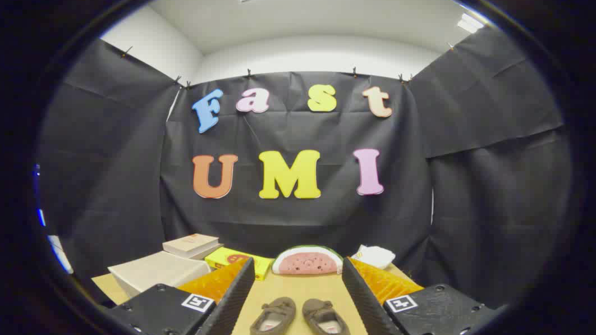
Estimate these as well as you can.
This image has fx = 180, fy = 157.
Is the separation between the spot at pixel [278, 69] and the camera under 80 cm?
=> Nope.
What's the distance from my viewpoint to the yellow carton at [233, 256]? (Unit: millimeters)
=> Approx. 689 mm.
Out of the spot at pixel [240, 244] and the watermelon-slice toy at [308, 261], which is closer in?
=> The watermelon-slice toy at [308, 261].
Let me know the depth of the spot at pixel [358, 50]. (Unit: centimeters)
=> Approx. 129.6 cm.
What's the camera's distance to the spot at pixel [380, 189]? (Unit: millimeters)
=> Approx. 975 mm.
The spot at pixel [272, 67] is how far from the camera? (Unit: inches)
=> Approx. 51.0 in.
